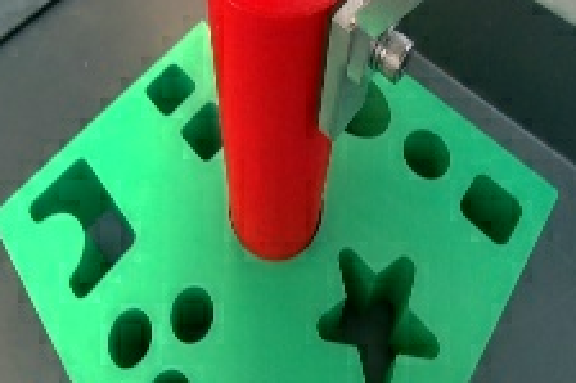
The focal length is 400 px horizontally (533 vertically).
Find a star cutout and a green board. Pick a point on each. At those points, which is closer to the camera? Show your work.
Star cutout: pixel (376, 317), depth ≈ 24.0 cm
Green board: pixel (178, 343), depth ≈ 19.6 cm
Compare the depths: 19.6 < 24.0
Closer: green board
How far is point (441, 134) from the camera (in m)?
0.241
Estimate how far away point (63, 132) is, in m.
0.324
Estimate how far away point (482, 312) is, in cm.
19.3
